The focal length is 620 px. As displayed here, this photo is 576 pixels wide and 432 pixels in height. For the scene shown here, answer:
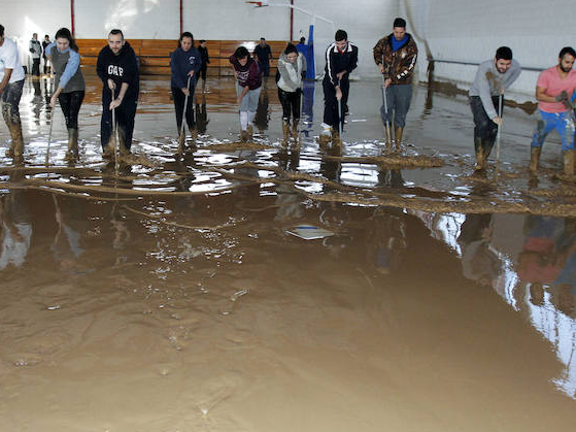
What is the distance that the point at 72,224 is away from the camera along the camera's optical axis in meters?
5.23

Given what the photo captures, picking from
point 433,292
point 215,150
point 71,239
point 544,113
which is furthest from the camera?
point 215,150

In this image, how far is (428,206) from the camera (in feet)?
20.4

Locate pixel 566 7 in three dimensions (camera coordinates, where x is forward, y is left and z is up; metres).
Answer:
(15.39, -6.67, 5.02)

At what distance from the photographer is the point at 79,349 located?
308cm

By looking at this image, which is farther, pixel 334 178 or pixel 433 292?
pixel 334 178

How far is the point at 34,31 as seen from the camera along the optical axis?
30333 millimetres

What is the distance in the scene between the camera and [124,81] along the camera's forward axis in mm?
7897

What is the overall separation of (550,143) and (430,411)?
30.2ft

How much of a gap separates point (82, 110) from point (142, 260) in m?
10.6

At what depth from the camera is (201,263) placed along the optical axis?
4360mm

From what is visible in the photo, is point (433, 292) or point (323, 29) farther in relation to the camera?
point (323, 29)

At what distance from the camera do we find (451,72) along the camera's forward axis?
2387cm

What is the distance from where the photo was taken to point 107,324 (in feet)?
11.0

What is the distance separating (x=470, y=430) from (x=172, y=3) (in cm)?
3057

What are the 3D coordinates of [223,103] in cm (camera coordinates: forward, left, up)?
(1685, 180, 310)

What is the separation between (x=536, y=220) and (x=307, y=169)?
2.94 metres

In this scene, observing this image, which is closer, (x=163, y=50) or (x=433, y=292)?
(x=433, y=292)

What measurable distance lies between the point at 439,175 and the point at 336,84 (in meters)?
2.56

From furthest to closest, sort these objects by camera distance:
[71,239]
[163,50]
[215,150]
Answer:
1. [163,50]
2. [215,150]
3. [71,239]

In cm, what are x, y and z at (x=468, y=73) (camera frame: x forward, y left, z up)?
(2207, -626, 498)

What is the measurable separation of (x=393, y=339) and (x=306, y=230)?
203 centimetres

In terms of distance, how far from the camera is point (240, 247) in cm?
474
